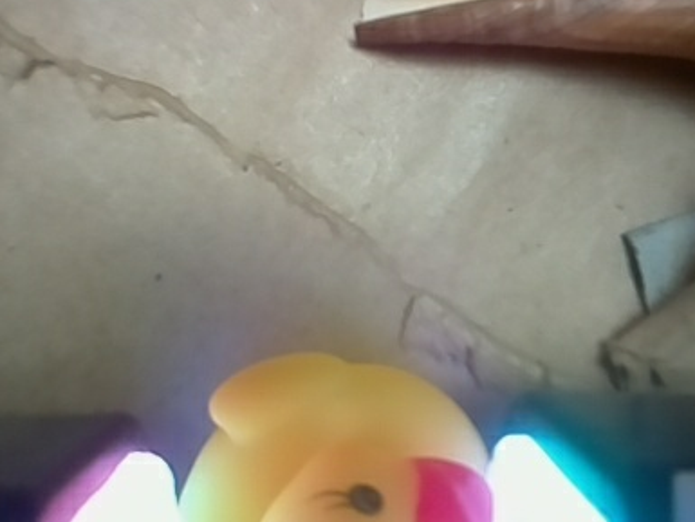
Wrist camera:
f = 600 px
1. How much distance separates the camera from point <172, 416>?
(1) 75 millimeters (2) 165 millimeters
1
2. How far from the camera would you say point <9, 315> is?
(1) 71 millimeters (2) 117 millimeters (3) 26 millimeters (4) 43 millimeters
1
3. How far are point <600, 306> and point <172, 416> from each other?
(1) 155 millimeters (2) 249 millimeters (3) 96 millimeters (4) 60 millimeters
4
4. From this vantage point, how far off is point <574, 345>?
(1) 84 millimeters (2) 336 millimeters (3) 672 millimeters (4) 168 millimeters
1
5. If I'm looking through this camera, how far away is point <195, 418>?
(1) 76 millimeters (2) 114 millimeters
1
